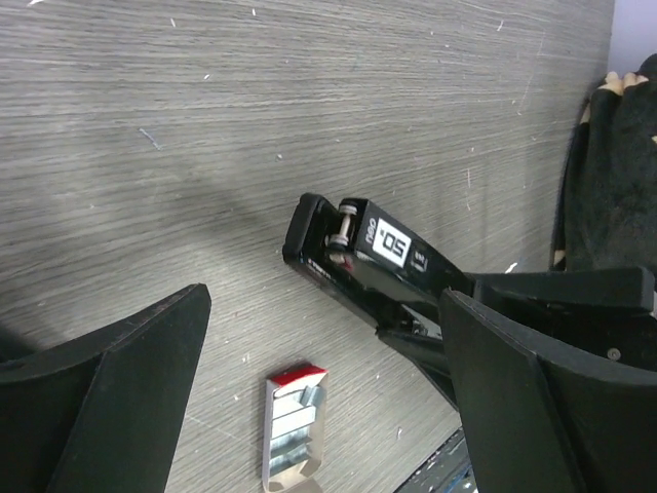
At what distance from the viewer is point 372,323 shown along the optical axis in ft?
0.72

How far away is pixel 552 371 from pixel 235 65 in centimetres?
18.5

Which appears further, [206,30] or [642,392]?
[206,30]

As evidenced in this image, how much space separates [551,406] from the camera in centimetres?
7.5

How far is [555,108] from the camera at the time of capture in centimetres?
46.7

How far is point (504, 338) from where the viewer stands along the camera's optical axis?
3.73 inches

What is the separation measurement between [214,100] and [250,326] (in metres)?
0.12

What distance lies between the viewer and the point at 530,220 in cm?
46.9

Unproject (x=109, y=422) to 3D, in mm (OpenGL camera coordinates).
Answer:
(-45, -36, -81)

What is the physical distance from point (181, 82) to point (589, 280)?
8.58 inches

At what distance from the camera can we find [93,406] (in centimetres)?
7.6

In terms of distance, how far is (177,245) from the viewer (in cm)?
18.9

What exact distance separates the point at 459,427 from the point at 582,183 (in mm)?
334

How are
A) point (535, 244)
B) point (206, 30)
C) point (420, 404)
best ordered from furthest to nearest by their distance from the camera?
1. point (535, 244)
2. point (420, 404)
3. point (206, 30)

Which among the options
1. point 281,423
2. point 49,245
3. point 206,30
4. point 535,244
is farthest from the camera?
point 535,244

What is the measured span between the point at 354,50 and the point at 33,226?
0.635 ft

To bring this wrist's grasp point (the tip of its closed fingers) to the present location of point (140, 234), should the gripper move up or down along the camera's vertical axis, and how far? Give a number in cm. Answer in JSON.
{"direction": "up", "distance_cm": 2.3}

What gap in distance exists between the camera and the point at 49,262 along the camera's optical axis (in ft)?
0.51

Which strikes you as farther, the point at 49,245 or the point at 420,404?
the point at 420,404

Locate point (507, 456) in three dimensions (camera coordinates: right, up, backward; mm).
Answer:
(42, -49, -93)

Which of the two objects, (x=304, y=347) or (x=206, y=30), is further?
(x=304, y=347)

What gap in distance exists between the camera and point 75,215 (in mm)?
159

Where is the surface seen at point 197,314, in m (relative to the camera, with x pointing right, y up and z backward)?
(-0.044, -0.023, -0.136)

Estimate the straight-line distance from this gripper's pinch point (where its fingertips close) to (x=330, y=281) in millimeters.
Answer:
20

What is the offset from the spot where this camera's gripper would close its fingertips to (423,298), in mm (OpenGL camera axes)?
(43, -5, -24)

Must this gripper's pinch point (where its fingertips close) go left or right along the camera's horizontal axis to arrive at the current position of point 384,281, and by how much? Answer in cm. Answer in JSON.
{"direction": "right", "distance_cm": 2.5}

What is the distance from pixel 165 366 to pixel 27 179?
0.10 meters
